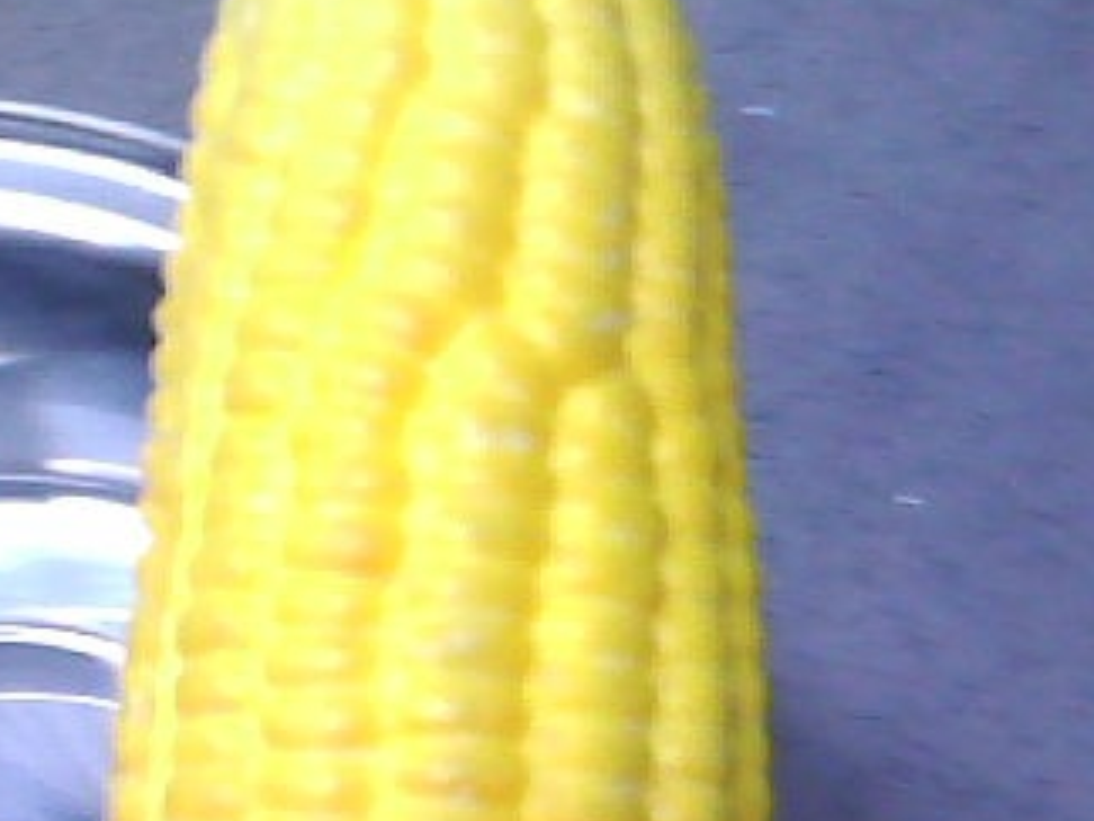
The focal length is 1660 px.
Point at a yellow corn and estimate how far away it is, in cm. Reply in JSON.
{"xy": [444, 802], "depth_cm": 8.9}
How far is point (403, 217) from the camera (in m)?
0.103
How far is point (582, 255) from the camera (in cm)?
10.4
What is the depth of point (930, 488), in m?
0.401
